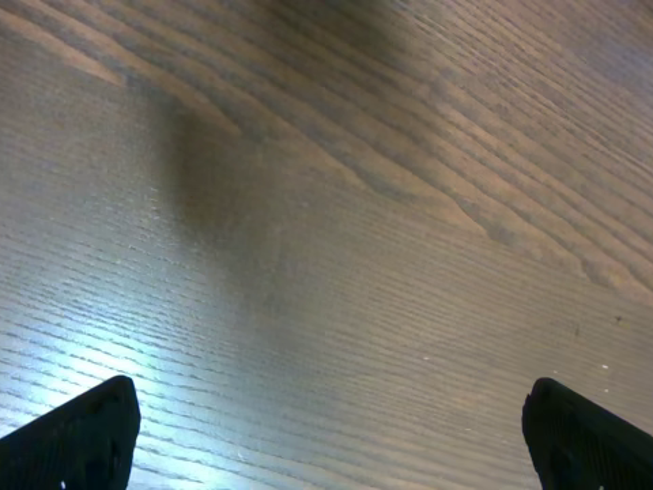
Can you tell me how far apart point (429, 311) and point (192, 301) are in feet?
0.452

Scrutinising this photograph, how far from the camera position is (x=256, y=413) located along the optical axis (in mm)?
241

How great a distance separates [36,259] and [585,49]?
350 mm

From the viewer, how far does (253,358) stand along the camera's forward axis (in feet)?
0.783

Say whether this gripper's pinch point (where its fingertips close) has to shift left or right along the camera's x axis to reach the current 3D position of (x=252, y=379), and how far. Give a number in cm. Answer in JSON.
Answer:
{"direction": "left", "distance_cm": 4.0}

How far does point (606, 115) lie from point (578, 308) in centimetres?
13.4

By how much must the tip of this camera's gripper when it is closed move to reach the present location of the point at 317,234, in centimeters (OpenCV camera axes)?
(-0.5, -3.9, 15.0)

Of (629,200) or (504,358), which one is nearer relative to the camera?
(504,358)

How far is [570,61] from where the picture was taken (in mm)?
289

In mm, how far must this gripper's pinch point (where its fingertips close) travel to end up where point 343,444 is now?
182

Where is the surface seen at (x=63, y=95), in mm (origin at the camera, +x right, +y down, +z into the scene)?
(-123, -70, 206)

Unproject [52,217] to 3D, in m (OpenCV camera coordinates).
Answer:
(-0.129, -0.013, 0.207)

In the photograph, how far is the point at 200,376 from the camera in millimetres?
231

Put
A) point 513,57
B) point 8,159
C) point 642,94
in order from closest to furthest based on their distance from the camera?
1. point 8,159
2. point 513,57
3. point 642,94

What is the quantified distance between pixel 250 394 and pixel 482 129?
0.680 feet

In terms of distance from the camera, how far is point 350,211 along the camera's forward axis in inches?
9.84

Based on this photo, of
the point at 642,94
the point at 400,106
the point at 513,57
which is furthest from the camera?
the point at 642,94

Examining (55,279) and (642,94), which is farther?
(642,94)

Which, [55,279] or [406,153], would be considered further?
[406,153]

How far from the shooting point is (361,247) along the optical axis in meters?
0.253

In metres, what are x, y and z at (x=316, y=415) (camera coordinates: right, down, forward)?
(-0.006, 0.097, 0.251)

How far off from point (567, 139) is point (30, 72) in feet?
1.017

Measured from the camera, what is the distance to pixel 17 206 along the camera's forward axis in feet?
0.665

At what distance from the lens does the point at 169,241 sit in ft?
0.732

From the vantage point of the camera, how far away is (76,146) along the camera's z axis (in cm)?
20.9

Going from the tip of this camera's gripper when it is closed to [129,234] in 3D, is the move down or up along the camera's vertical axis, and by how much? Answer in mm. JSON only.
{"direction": "up", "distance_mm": 39}

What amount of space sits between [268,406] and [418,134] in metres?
0.177
